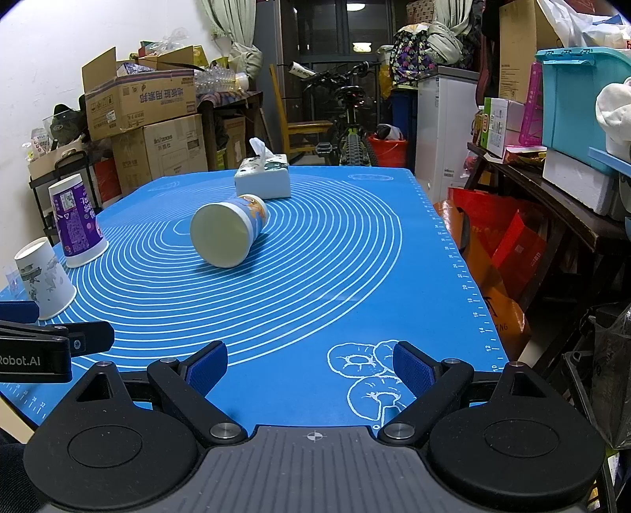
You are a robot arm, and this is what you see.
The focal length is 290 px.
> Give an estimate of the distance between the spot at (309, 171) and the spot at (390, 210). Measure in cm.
roughly 26.9 cm
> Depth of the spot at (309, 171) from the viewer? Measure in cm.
roughly 61.2 cm
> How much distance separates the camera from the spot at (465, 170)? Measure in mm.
roughly 1201 mm
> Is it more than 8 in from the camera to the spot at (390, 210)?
yes
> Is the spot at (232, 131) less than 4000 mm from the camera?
yes
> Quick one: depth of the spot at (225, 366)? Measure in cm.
roughly 12.7 cm
